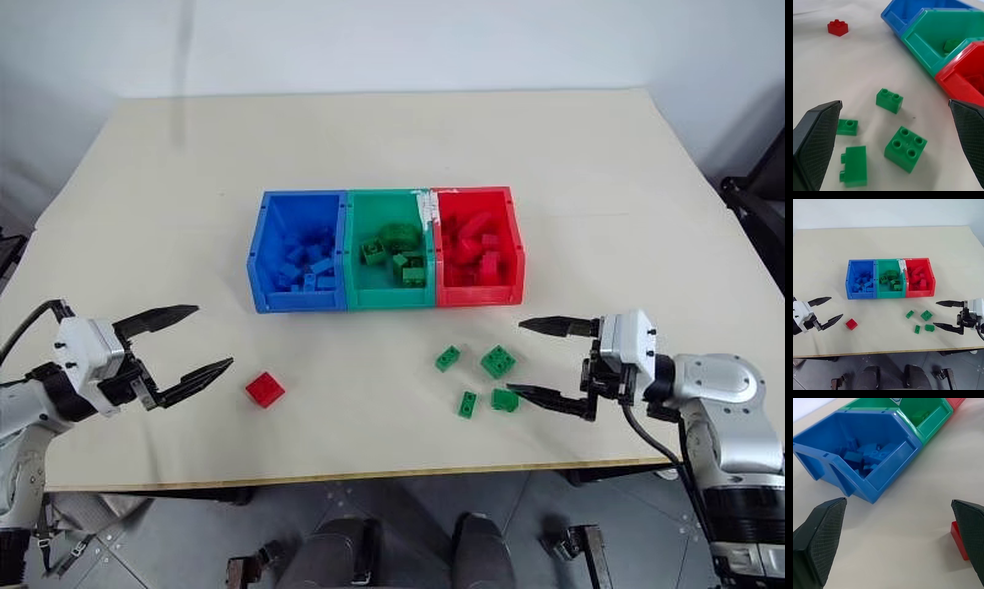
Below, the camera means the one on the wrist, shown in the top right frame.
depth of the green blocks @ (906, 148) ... 6.0in
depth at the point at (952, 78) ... 8.2in
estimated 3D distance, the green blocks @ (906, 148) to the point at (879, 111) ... 2.6in
